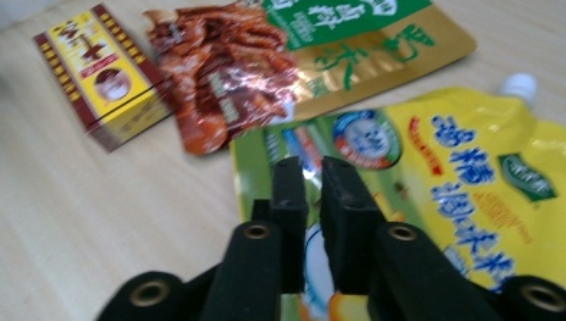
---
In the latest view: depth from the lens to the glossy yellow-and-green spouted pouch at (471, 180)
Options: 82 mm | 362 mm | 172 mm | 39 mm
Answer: 172 mm
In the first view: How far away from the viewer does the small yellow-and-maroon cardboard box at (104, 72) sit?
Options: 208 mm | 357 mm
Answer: 208 mm
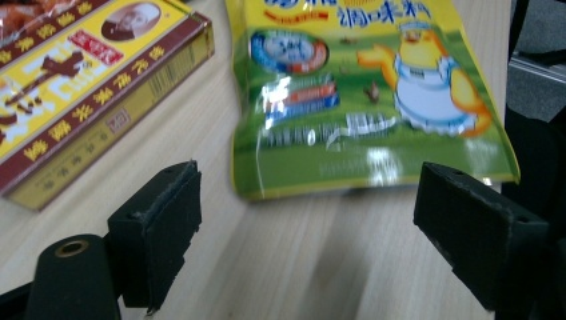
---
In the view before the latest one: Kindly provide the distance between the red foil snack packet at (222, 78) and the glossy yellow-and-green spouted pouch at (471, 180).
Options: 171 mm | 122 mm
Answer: 171 mm
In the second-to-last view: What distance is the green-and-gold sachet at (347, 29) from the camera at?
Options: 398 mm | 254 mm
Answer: 254 mm
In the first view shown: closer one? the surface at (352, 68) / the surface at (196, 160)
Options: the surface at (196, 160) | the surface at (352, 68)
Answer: the surface at (196, 160)
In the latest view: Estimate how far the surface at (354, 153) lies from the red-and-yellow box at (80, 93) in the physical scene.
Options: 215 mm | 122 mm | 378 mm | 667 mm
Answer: 122 mm
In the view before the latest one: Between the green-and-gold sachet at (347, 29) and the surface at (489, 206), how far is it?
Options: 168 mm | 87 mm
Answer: 168 mm
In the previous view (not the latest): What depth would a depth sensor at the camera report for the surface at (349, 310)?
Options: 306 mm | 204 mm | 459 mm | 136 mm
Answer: 136 mm
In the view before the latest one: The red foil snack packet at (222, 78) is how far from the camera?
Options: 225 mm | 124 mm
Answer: 225 mm
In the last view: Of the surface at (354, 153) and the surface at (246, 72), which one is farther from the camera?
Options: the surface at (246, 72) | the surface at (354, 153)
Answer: the surface at (246, 72)
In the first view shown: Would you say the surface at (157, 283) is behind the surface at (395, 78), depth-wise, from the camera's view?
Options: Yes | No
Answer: No
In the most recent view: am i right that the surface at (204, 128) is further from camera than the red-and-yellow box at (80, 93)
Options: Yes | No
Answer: Yes
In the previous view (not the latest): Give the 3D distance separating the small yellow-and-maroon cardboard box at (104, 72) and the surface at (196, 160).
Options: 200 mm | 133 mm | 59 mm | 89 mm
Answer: 89 mm
